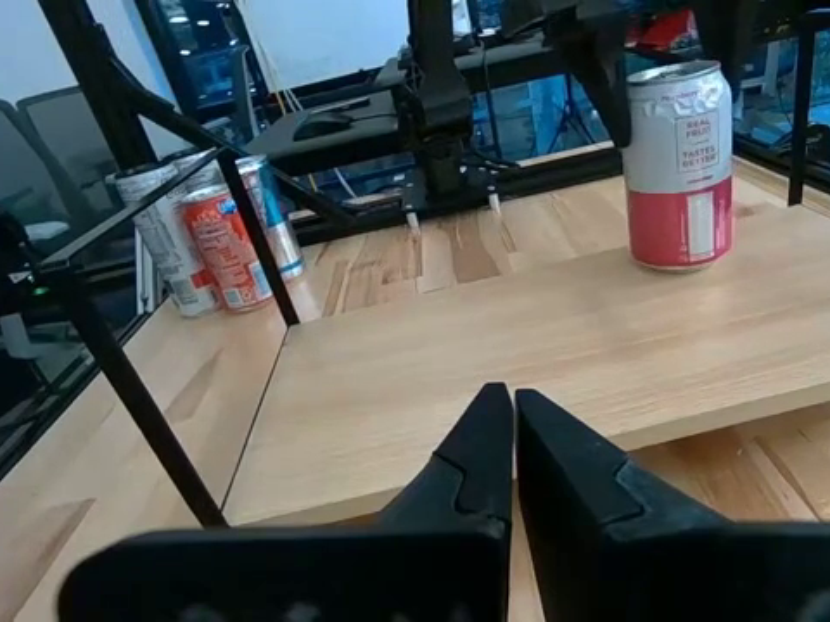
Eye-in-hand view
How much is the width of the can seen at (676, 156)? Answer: Approx. 6.2 centimetres
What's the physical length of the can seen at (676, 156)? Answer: Approx. 12.6 centimetres
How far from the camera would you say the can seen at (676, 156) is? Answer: Approx. 33.0 centimetres
